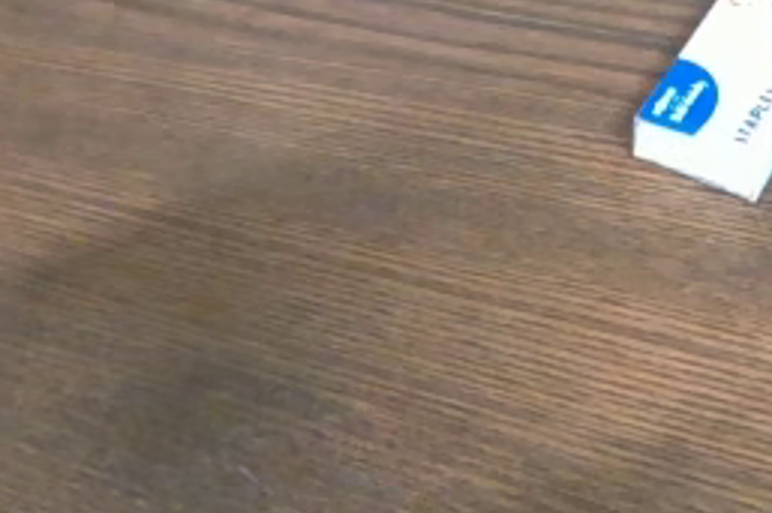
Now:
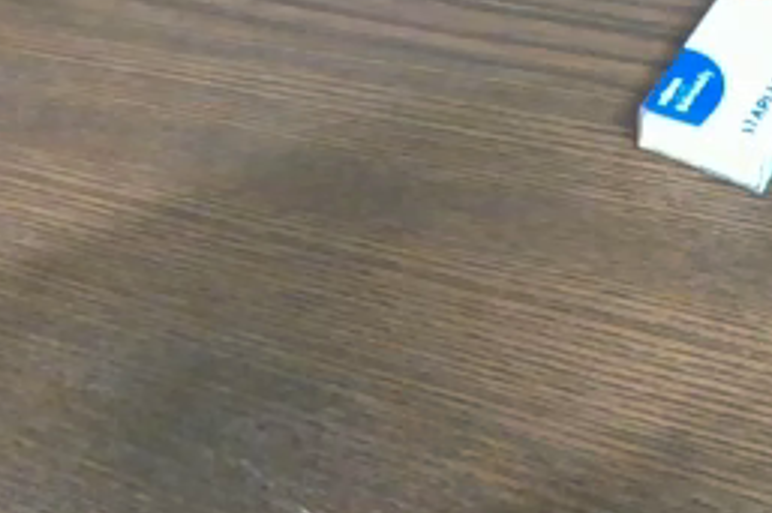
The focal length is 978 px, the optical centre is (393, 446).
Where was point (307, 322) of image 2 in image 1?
[305, 330]
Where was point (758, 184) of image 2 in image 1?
[752, 193]
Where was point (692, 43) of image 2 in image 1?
[686, 53]
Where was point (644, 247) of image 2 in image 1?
[639, 255]
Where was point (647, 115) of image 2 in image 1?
[641, 124]
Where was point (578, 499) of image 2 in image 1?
[574, 505]
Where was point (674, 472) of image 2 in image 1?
[669, 479]
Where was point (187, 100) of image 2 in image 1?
[186, 109]
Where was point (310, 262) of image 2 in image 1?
[308, 270]
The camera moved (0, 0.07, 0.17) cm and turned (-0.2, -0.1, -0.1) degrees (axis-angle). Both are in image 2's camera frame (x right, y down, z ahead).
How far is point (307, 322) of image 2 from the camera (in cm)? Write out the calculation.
Match in image 1: (305, 330)
Lens distortion: small
With the camera's turn undone = (305, 330) rotated by (0.2, 0.1, 0.1) degrees = (307, 326)
Parallax in y = 326 - 322 = 4 px, too small to triangulate
Depth by eye ≈ 22.9 cm
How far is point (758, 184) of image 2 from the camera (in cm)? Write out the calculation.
Match in image 1: (752, 193)
Lens distortion: small
With the camera's turn undone = (752, 193) rotated by (0.2, 0.1, 0.1) degrees = (755, 190)
Parallax in y = 190 - 184 = 6 px, too small to triangulate
Depth by eye ≈ 21.9 cm
